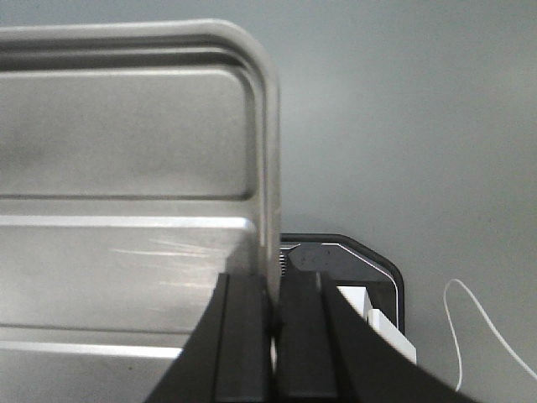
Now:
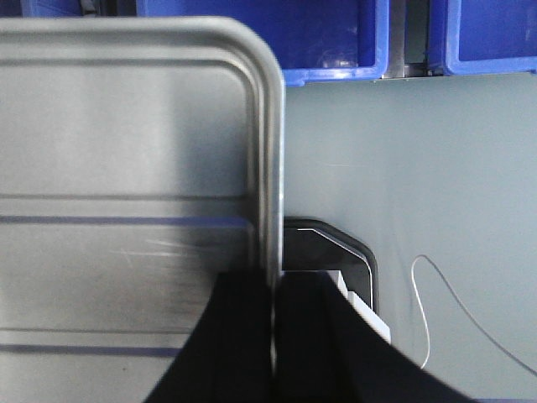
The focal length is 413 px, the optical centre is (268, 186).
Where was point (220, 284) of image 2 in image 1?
on the gripper
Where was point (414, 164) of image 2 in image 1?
[449, 187]
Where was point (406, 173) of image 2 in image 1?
[440, 195]
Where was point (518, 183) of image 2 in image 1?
out of view
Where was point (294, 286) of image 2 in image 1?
on the gripper
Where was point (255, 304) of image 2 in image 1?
on the gripper
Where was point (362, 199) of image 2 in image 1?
[394, 219]
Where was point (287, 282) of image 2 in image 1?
on the gripper
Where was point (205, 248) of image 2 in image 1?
moved
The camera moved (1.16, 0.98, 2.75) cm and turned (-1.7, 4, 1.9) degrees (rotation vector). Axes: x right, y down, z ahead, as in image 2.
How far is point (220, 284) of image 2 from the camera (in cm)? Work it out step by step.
Same point in image 1: it moves with the camera, so can't triangulate
Depth ≈ 11.3 cm
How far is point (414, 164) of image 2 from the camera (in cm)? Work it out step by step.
Same point in image 1: (449, 187)
Lens distortion: small
With the camera's turn undone = (449, 187) rotated by (1.7, -4, -1.9) degrees = (415, 170)
Disparity in y = 170 − 164 = 6 px, too small to triangulate
Depth ≈ 89.6 cm
